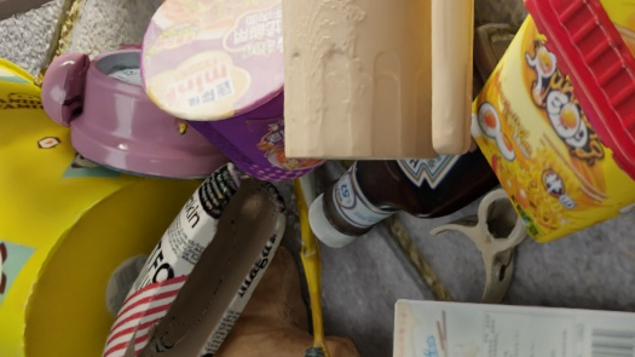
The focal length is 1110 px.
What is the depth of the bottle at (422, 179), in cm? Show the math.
Opposite edges: (515, 28), (318, 236)
Physical size ≈ 16.4 cm
Apparent size = sqrt((515 - 318)^2 + (236 - 28)^2) = 286 px
Depth = focal length * physical size / apparent size = 1110 * 16.4 / 286 = 63.7 cm
